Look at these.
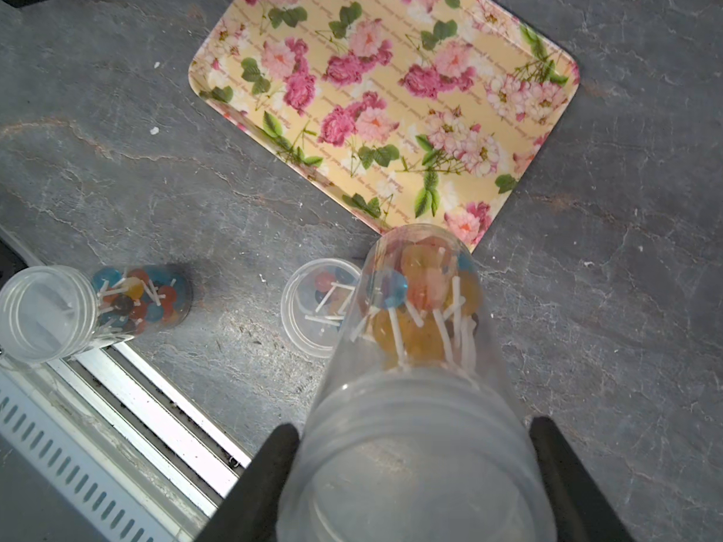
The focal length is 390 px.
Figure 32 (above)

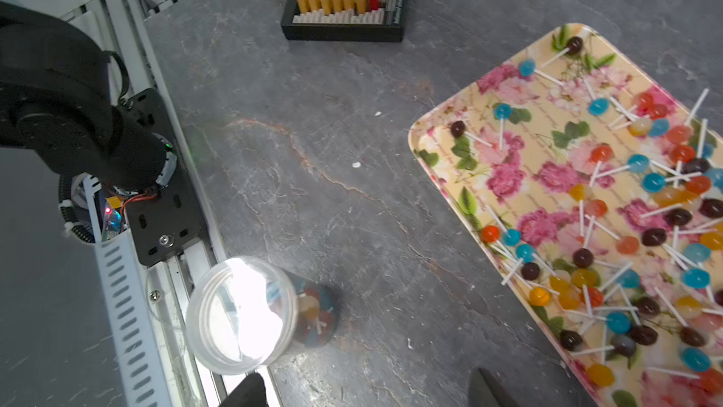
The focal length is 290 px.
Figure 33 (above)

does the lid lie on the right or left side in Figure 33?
left
